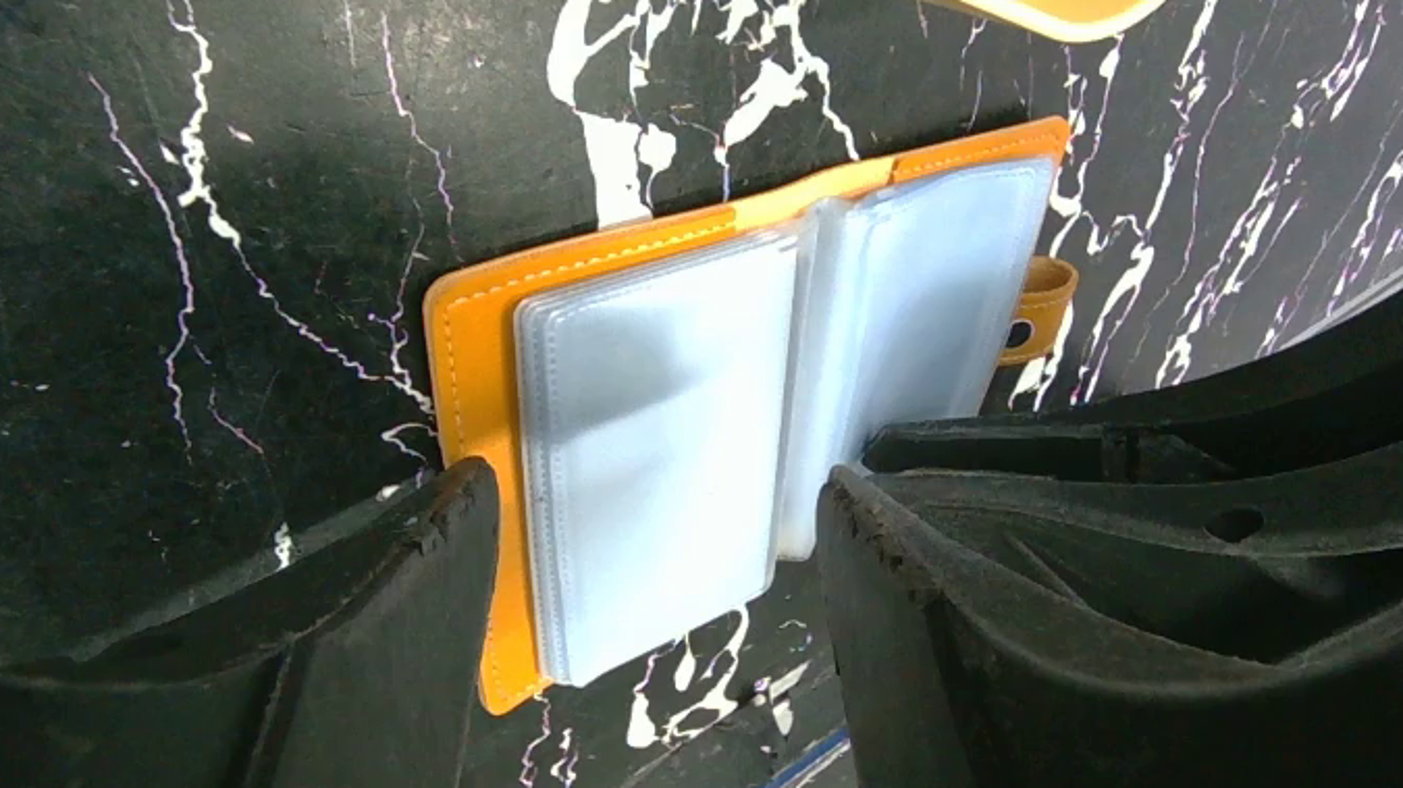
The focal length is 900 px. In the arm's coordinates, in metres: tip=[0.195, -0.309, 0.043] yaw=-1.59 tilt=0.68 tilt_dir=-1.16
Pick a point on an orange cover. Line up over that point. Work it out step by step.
Orange cover: at (472, 298)
Going straight down, the gripper lands at: (602, 430)
Gap right in the image ≈ -0.018 m
Gap up in the image ≈ 0.030 m
Image right, in the arm's axes = (cos(yaw), sin(yaw)) = (cos(-1.59), sin(-1.59)) = (-0.019, -1.000)
Image up, in the arm's axes = (-sin(yaw), cos(yaw)) = (1.000, -0.019)
Move = gap right × image right + gap up × image up = -0.018 × (-0.019, -1.000) + 0.030 × (1.000, -0.019) = (0.030, 0.017) m
New position = tip + move = (0.195, -0.309) + (0.030, 0.017) = (0.225, -0.292) m
Length of the move = √(0.030² + 0.017²) = 0.034 m
Lined up already (within 0.02 m)? 0.034 ≥ 0.02, so no
